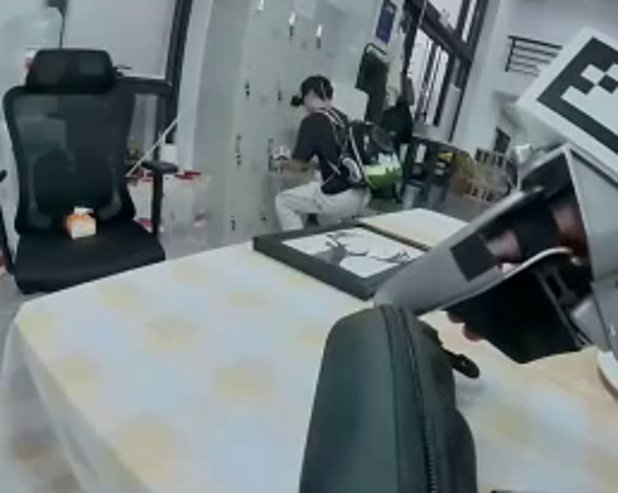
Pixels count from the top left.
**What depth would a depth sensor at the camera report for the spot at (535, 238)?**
Approx. 5.8 inches

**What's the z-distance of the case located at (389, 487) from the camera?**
Approx. 3.1 inches

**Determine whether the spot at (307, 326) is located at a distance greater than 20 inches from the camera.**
No

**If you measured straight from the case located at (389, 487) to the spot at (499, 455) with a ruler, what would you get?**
Approx. 4.7 inches

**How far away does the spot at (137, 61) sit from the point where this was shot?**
Approx. 97.8 inches

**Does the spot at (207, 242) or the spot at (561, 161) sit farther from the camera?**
The spot at (207, 242)

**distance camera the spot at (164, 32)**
Approx. 100.0 inches

